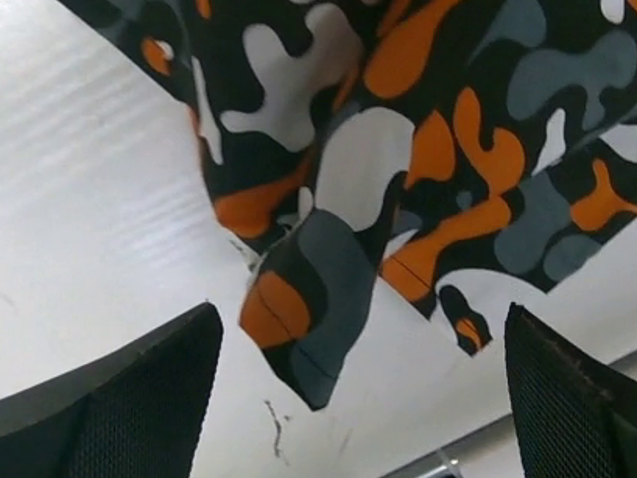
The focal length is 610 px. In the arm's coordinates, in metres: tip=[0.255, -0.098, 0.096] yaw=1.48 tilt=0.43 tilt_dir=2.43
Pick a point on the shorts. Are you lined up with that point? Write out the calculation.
Shorts: pixel (306, 318)
Going straight down, the gripper lands at: (355, 307)
Offset right in the image ≈ -0.012 m
Offset up in the image ≈ -0.001 m
Image right, in the arm's axes = (cos(yaw), sin(yaw)) = (cos(1.48), sin(1.48)) = (0.091, 0.996)
Image up, in the arm's axes = (-sin(yaw), cos(yaw)) = (-0.996, 0.091)
Move = offset right * image right + offset up * image up = -0.012 * (0.091, 0.996) + (-0.001) * (-0.996, 0.091) = (0.000, -0.012) m
New position = tip + move = (0.255, -0.098) + (0.000, -0.012) = (0.255, -0.110) m
Distance to move = sqrt(0.000^2 + (-0.012)^2) = 0.012 m
Lined up (within 0.02 m)? 0.012 < 0.02, so yes
